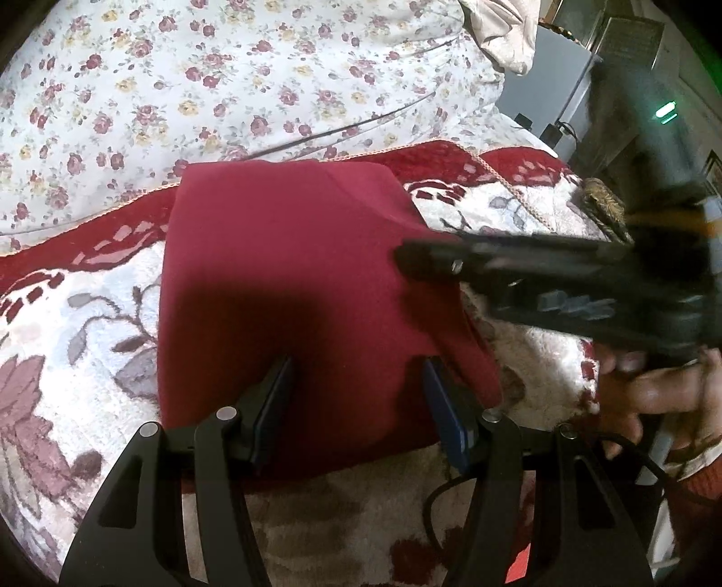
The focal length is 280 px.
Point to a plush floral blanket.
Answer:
[77,325]

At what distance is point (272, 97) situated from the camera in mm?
291

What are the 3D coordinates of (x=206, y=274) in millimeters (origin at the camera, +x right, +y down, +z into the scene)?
(-76, -11, 126)

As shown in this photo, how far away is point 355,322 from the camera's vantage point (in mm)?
131

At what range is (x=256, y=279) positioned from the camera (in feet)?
0.429

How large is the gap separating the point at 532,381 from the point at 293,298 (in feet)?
0.631

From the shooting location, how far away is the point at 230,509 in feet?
0.136

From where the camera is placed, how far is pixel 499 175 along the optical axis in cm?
38.6

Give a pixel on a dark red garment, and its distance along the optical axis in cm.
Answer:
(289, 280), 13.5 cm

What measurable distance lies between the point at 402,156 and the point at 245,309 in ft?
1.296

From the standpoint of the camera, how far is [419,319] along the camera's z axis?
0.450 feet

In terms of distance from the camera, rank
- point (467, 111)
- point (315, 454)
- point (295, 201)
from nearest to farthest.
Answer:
1. point (315, 454)
2. point (295, 201)
3. point (467, 111)

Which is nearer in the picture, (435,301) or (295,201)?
(435,301)

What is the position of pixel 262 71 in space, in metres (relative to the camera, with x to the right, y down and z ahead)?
(-0.130, -0.308, 0.272)

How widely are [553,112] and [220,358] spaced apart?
1.151m

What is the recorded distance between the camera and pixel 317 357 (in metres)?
0.119

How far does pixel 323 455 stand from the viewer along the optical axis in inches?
4.13

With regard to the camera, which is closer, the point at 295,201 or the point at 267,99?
the point at 295,201

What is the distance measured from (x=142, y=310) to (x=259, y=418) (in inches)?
5.76
